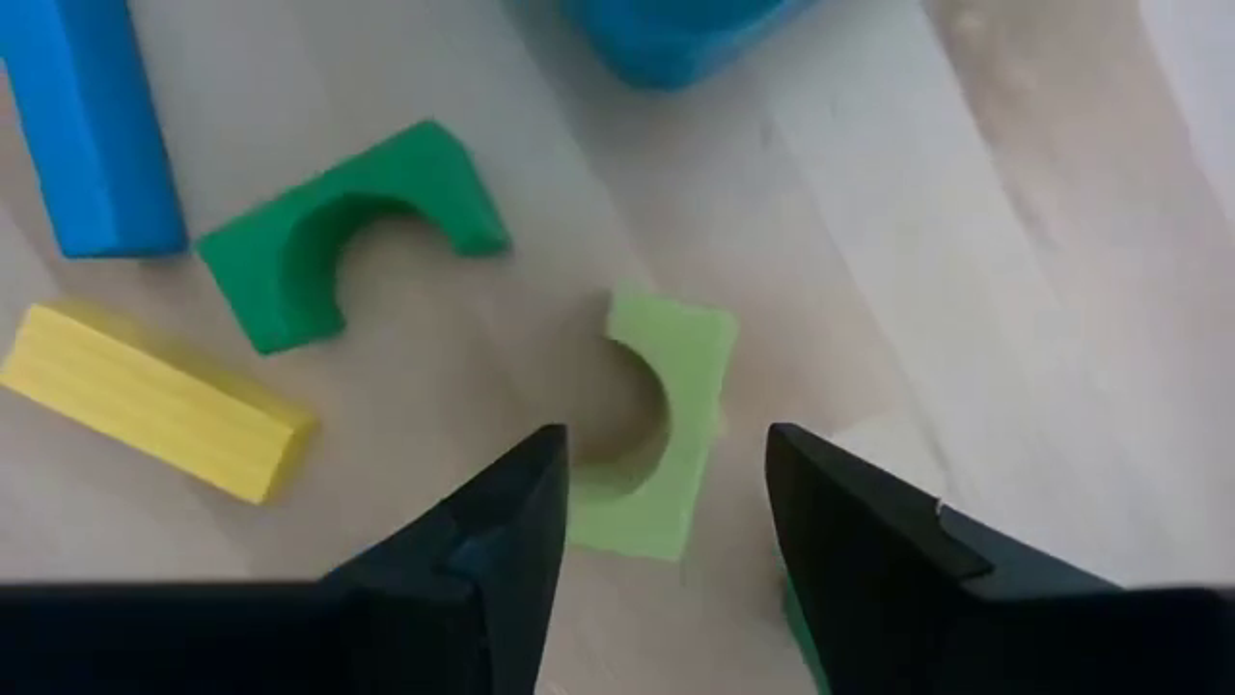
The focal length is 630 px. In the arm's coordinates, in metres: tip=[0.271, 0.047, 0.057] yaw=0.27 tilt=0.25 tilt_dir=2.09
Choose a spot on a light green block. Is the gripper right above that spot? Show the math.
Light green block: pixel (628, 518)
Spot straight below the gripper: (673, 410)
Error right in the picture ≈ -0.010 m
Error up in the picture ≈ -0.025 m
Picture right, in the arm's axes = (cos(yaw), sin(yaw)) = (cos(0.27), sin(0.27)) = (0.964, 0.267)
Picture up, in the arm's axes = (-sin(yaw), cos(yaw)) = (-0.267, 0.964)
Move = error right × picture right + error up × picture up = -0.010 × (0.964, 0.267) + (-0.025) × (-0.267, 0.964) = (-0.003, -0.027) m
Goal = tip + move = (0.271, 0.047) + (-0.003, -0.027) = (0.268, 0.020) m
Distance to move = √((-0.003)² + (-0.027)²) = 0.027 m
Lined up (within 0.02 m)? 0.027 ≥ 0.02, so no
